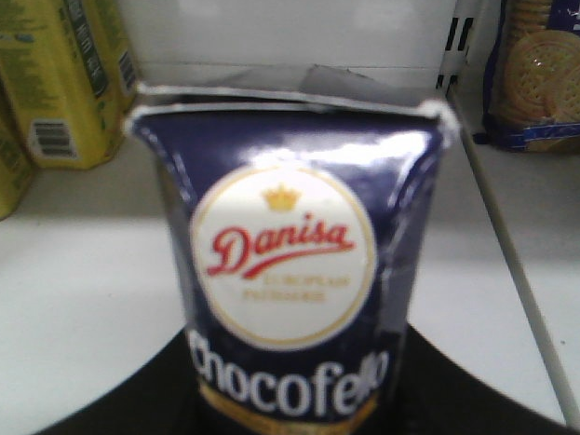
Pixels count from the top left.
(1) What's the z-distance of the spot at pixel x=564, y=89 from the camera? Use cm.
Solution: I'd estimate 29.9 cm.
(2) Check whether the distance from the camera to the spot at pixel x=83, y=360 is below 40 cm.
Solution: yep
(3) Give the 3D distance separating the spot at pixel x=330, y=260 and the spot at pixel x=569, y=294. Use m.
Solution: 0.234 m
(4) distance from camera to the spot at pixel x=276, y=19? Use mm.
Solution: The depth is 389 mm.
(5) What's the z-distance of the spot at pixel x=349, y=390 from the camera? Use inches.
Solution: It's 2.7 in away.
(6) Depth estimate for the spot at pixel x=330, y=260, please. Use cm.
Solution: Roughly 6.3 cm.
